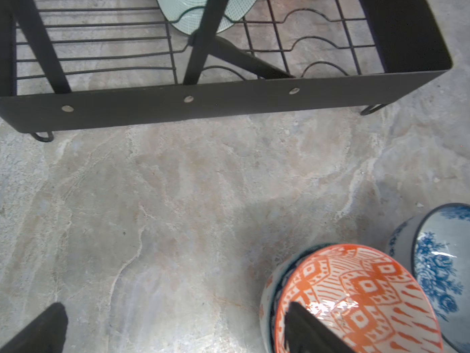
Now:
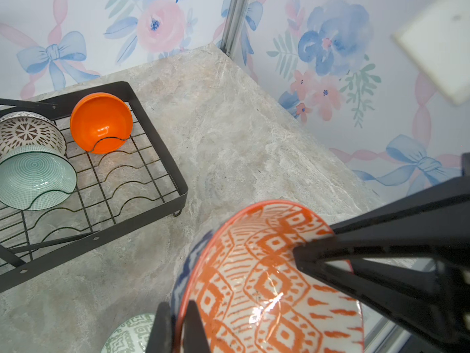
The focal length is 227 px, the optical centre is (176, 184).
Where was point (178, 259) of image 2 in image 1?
[358, 173]
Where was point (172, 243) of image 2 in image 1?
[352, 149]
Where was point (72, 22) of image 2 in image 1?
out of view
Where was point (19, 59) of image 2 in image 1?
out of view
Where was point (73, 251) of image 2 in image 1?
[252, 96]
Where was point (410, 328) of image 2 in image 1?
moved
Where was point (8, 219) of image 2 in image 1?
[138, 34]
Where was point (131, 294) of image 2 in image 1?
[291, 194]
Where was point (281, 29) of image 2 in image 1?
out of view
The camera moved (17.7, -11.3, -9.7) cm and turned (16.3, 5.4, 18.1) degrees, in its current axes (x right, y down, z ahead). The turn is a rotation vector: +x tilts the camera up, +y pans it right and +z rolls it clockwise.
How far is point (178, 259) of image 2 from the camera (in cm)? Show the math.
Match in image 1: (358, 173)
Lens distortion: small
With the camera's turn undone = (358, 173) rotated by (-16.3, -5.4, -18.1) degrees = (323, 186)
Disparity in x = 323 - 178 = 145 px
Pixels from centre = 323 - 176 = 147 px
Depth = (focal length * move right - pixels from centre * move ahead) / disparity = (227 * 17.7 - 147 * (-9.7)) / 145 = (4017.9 - (-1425.9)) / 145 = 5443.8 / 145 = 37.5 cm
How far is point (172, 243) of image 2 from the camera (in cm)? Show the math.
Match in image 1: (352, 149)
Lens distortion: small
With the camera's turn undone = (352, 149) rotated by (-16.3, -5.4, -18.1) degrees = (307, 168)
Disparity in x = 307 - 172 = 135 px
Pixels from centre = 307 - 176 = 131 px
Depth = (focal length * move right - pixels from centre * move ahead) / disparity = (227 * 17.7 - 131 * (-9.7)) / 135 = (4017.9 - (-1270.7)) / 135 = 5288.6 / 135 = 39.2 cm
